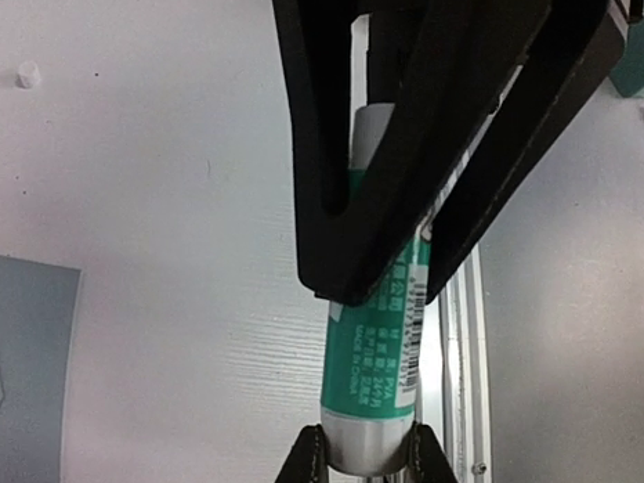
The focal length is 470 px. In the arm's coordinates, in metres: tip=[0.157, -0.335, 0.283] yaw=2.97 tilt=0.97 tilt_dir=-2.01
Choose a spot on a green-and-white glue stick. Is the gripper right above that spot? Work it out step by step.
Green-and-white glue stick: pixel (375, 364)
Going straight down, the gripper lands at: (367, 446)
Gap right in the image ≈ -0.005 m
Gap up in the image ≈ 0.016 m
Image right, in the arm's axes = (cos(yaw), sin(yaw)) = (cos(2.97), sin(2.97)) = (-0.985, 0.171)
Image up, in the arm's axes = (-sin(yaw), cos(yaw)) = (-0.171, -0.985)
Move = gap right × image right + gap up × image up = -0.005 × (-0.985, 0.171) + 0.016 × (-0.171, -0.985) = (0.002, -0.017) m
Target = tip + move = (0.157, -0.335) + (0.002, -0.017) = (0.159, -0.352) m
Length of the move = √(0.002² + (-0.017)²) = 0.017 m
Lined up (within 0.02 m)? 0.017 < 0.02, so yes
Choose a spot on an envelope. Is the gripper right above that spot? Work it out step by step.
Envelope: pixel (7, 392)
Going straight down, the gripper lands at: (367, 446)
Gap right in the image ≈ -0.185 m
Gap up in the image ≈ -0.001 m
Image right, in the arm's axes = (cos(yaw), sin(yaw)) = (cos(2.97), sin(2.97)) = (-0.985, 0.171)
Image up, in the arm's axes = (-sin(yaw), cos(yaw)) = (-0.171, -0.985)
Move = gap right × image right + gap up × image up = -0.185 × (-0.985, 0.171) + (-0.001) × (-0.171, -0.985) = (0.182, -0.031) m
Target = tip + move = (0.157, -0.335) + (0.182, -0.031) = (0.339, -0.366) m
Length of the move = √(0.182² + (-0.031)²) = 0.185 m
Lined up (within 0.02 m)? 0.185 ≥ 0.02, so no
